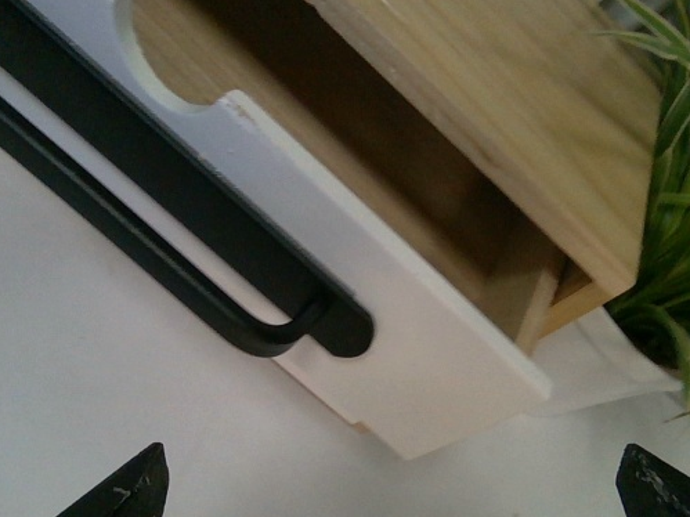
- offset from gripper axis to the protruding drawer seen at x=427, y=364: Right 0.02 metres, down 0.04 metres
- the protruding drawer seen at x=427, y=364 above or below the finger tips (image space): Above
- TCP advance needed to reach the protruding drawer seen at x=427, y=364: 0.09 metres
